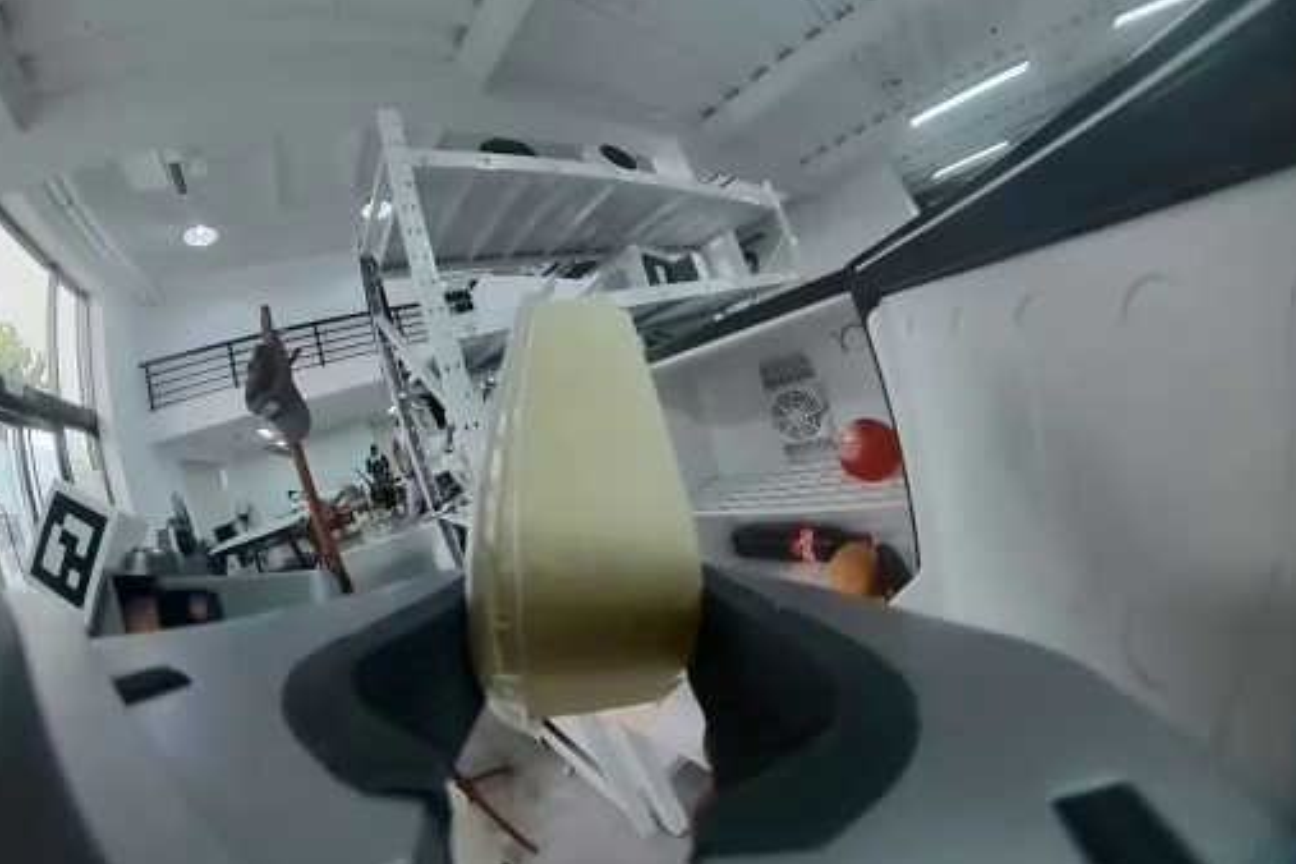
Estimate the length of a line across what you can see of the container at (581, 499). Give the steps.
True span ≈ 4.9 cm
Edges: (471, 507), (688, 507)
Span in the image = 688 − 471 = 217 px
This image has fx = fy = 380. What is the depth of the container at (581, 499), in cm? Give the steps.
Depth = focal length × true span ÷ span in the image = 380 × 4.9 ÷ 217 = 8.6 cm
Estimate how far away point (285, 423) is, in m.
0.81
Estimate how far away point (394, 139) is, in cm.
73.7
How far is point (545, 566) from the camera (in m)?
0.07
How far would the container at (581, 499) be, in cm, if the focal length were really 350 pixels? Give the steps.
Depth = focal length × true span ÷ span in the image = 350 × 4.9 ÷ 217 = 7.9 cm
